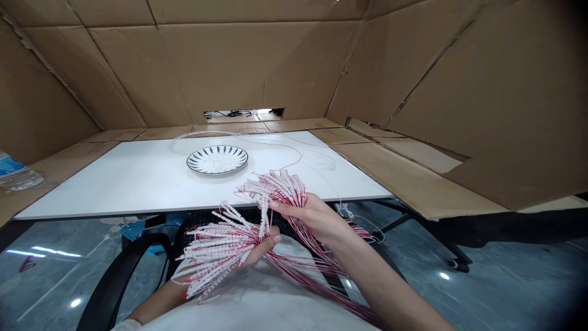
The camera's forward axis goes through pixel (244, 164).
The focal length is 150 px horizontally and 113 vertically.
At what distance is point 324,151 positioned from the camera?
49.4 centimetres

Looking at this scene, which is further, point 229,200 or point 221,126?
point 221,126

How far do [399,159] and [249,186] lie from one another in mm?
493

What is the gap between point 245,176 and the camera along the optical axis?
1.287 feet

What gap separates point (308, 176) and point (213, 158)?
0.290m

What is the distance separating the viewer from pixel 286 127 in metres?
0.689

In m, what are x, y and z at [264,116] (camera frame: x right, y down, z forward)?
(0.116, -0.373, 0.845)

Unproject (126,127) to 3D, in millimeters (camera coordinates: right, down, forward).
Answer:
(-577, -241, 706)

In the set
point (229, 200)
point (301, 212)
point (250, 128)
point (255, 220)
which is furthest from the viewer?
point (250, 128)

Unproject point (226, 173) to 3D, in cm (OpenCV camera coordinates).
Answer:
(-5.0, 3.2, 40.2)

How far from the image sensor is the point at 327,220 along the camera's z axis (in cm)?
18.6

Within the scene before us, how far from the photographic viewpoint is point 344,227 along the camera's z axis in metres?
0.183

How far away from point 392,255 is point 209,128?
1369 millimetres

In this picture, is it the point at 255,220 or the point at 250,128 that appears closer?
the point at 255,220

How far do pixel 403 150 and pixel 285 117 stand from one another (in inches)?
19.70

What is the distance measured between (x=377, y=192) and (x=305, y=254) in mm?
250

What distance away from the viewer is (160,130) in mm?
700

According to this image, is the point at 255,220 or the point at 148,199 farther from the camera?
the point at 255,220

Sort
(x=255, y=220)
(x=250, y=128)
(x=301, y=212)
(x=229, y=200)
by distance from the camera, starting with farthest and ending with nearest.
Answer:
(x=250, y=128) → (x=255, y=220) → (x=229, y=200) → (x=301, y=212)

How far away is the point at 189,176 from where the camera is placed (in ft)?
1.352

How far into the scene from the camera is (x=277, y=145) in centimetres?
54.6

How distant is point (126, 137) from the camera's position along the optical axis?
633mm

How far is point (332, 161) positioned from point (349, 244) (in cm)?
33.3
